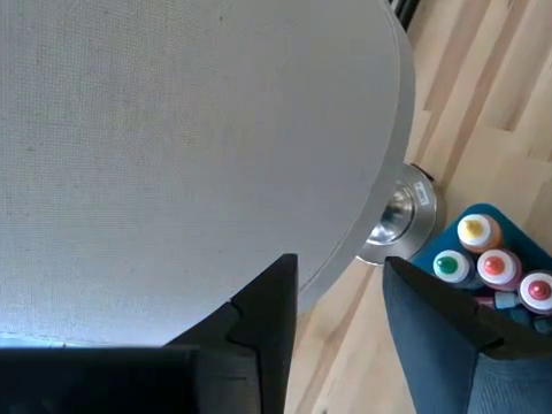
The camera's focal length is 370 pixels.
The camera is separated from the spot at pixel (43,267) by 14.3 centimetres.
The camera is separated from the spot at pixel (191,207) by 14.4 centimetres.
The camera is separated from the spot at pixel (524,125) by 37.9 centimetres.
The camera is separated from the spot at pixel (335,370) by 46.5 centimetres.
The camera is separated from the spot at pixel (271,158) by 14.5 centimetres.
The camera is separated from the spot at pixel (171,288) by 15.7 centimetres.
